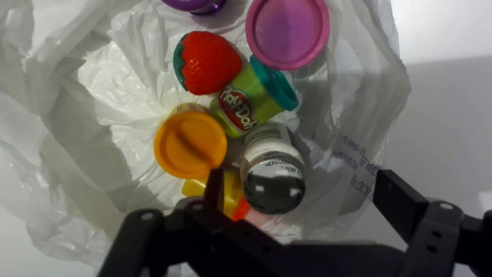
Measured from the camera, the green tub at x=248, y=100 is 200 mm away.
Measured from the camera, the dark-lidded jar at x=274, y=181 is 173 mm away.
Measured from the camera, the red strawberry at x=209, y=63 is 196 mm away.
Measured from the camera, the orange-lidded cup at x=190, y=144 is 201 mm away.
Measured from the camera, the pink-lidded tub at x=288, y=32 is 176 mm away.
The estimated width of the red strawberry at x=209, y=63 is 43 mm.
